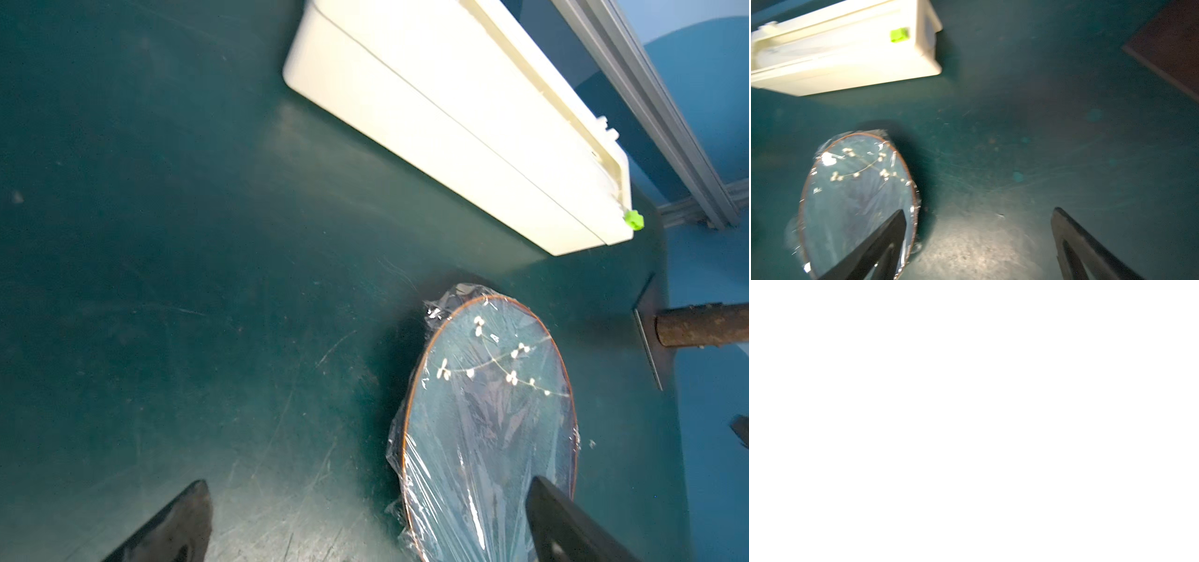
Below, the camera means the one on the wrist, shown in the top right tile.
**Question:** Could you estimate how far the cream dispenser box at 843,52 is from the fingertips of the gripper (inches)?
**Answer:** 10.9 in

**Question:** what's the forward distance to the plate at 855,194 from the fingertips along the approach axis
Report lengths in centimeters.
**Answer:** 12.7 cm

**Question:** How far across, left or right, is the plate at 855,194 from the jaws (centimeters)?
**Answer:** left 19.8 cm

